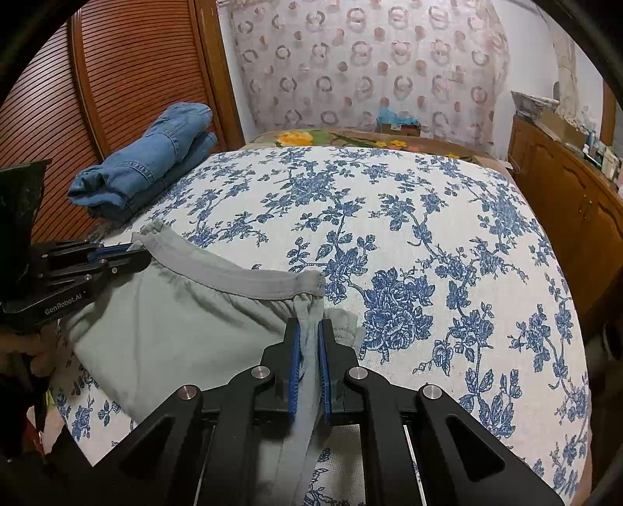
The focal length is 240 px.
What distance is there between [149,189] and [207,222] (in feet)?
0.538

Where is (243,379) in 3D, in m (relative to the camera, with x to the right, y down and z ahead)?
(-0.021, 0.036, 0.074)

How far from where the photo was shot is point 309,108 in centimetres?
182.4

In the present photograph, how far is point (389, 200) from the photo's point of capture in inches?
9.48

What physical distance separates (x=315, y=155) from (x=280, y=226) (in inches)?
6.97

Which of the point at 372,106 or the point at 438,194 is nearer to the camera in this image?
the point at 438,194

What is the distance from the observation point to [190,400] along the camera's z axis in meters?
0.062

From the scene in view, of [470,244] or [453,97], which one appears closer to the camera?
[470,244]

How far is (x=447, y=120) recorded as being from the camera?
1.482 m

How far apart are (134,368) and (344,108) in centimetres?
216.7

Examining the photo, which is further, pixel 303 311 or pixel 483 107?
pixel 483 107

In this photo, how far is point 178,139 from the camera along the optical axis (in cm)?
33.6

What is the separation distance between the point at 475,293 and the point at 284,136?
56.06 inches

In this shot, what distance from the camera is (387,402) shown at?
6.3 centimetres

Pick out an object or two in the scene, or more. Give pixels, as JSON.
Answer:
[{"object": "brown slatted wardrobe", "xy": [117, 97]}]

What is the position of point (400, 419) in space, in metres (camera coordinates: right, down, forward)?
(0.025, 0.041, 0.056)

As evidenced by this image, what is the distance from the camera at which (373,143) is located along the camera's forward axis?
117.6 cm

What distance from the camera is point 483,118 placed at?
1.318 metres
